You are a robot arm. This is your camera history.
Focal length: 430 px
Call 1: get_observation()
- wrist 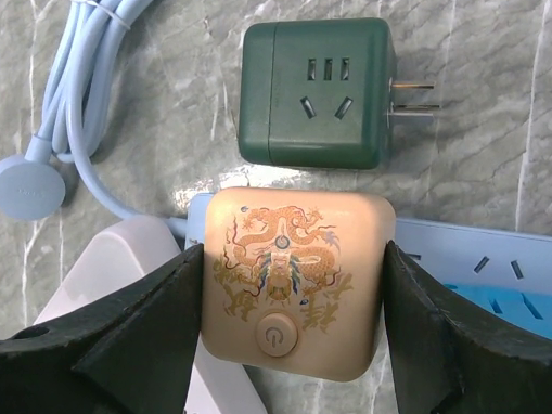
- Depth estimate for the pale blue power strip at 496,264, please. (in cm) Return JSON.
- {"answer_cm": 17.0}
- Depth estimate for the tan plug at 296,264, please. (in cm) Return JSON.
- {"answer_cm": 12.8}
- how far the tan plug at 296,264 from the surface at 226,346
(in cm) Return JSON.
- {"answer_cm": 3.5}
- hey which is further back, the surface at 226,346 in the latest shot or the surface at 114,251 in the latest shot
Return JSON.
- {"answer": "surface at 114,251 in the latest shot"}
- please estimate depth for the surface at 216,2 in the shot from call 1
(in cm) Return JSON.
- {"answer_cm": 23.4}
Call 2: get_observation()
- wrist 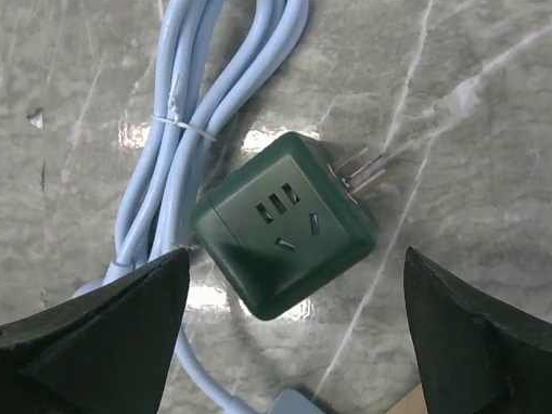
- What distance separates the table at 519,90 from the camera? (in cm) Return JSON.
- {"answer_cm": 18.5}
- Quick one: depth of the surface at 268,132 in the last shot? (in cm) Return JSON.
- {"answer_cm": 21.8}
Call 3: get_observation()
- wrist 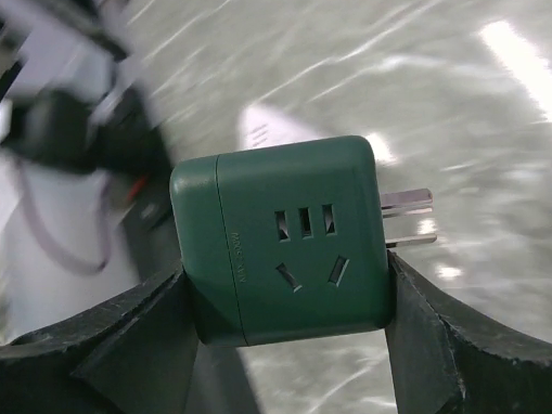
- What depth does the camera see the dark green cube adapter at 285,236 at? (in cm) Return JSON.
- {"answer_cm": 11.6}
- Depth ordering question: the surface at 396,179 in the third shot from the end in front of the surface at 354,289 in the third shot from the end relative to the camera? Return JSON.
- {"answer": false}
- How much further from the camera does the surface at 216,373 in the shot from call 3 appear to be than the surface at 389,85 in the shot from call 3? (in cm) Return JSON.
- {"answer_cm": 9.3}
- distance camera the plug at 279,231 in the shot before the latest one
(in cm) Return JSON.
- {"answer_cm": 16.2}
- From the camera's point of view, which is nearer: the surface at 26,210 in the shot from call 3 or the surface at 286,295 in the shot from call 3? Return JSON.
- {"answer": "surface at 286,295 in the shot from call 3"}
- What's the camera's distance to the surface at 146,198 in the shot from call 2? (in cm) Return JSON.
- {"answer_cm": 21.1}
